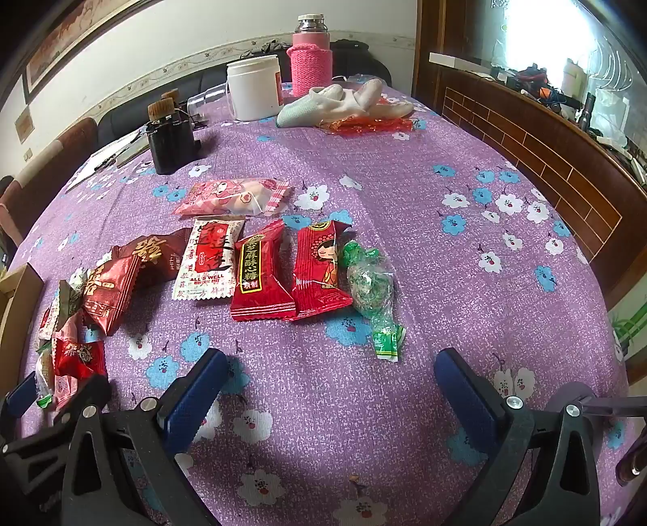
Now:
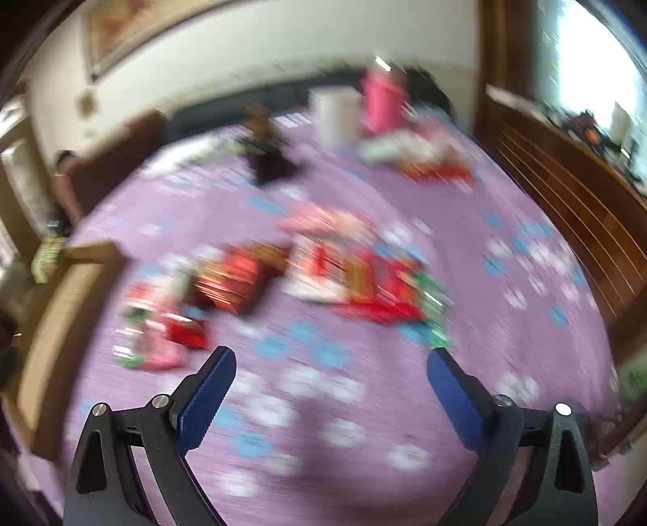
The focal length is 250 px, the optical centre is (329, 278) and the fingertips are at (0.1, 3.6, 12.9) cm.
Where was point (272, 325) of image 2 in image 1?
[157, 342]
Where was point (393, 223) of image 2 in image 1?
[310, 183]
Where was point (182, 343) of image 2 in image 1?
[73, 375]
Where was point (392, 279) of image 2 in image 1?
[305, 257]
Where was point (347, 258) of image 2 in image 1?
[247, 238]
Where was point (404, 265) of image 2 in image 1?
[320, 235]
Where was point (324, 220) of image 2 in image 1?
[222, 195]
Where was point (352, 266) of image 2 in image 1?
[251, 248]
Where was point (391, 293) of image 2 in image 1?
[303, 278]
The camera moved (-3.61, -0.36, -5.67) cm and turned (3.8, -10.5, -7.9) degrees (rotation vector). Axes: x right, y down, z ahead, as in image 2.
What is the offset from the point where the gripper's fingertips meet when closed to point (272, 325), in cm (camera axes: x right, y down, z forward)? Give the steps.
Same point in image 1: (157, 342)
Lens distortion: too large to triangulate
Depth by eye: about 18.7 cm
Right of the camera: about -4.5 cm
Down from the camera: about 3.6 cm
From the fingertips = (right, down, depth) - fingertips = (-4.5, 3.6, 18.7) - (0.1, 3.6, 12.9) = (-4.6, 0.0, 5.8) cm
If I closed now, would that point be between the fingertips? no
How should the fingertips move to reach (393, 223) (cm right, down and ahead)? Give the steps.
Same point in image 1: (310, 183)
Lens distortion: too large to triangulate
Depth by eye: about 24.7 cm
Right of the camera: about 6.6 cm
Down from the camera: about -5.7 cm
From the fingertips = (right, down, depth) - fingertips = (6.6, -5.7, 24.7) - (0.1, 3.6, 12.9) = (6.5, -9.3, 11.8) cm
If I closed now, would that point be between the fingertips? no
